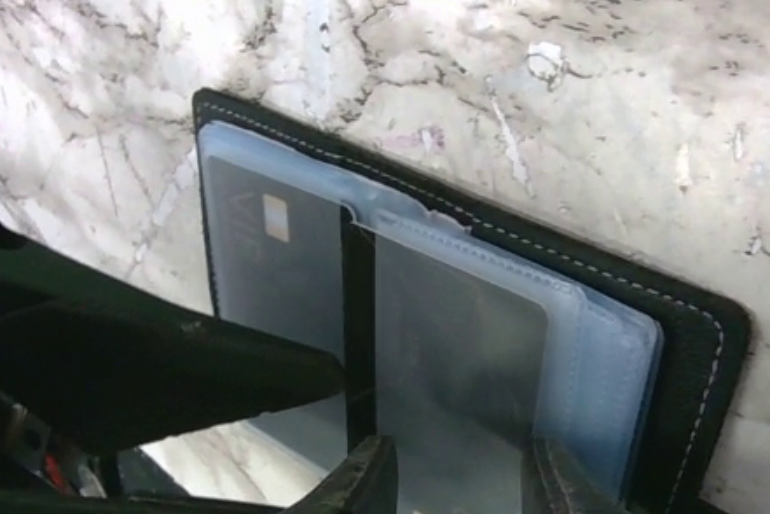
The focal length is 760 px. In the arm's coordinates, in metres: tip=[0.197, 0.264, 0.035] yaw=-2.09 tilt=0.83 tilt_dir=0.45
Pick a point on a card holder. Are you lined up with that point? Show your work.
Card holder: at (704, 320)
Spot straight below the gripper: (507, 422)
Offset right in the image ≈ 0.038 m
Offset up in the image ≈ 0.032 m
Image right, in the arm's axes = (cos(yaw), sin(yaw)) = (cos(-2.09), sin(-2.09)) = (-0.496, -0.868)
Image up, in the arm's axes = (-sin(yaw), cos(yaw)) = (0.868, -0.496)
Move = offset right × image right + offset up × image up = 0.038 × (-0.496, -0.868) + 0.032 × (0.868, -0.496) = (0.009, -0.049) m
Target = tip + move = (0.197, 0.264) + (0.009, -0.049) = (0.206, 0.215) m
Distance to move = √(0.009² + (-0.049)²) = 0.050 m
Lined up (within 0.02 m)? 0.050 ≥ 0.02, so no
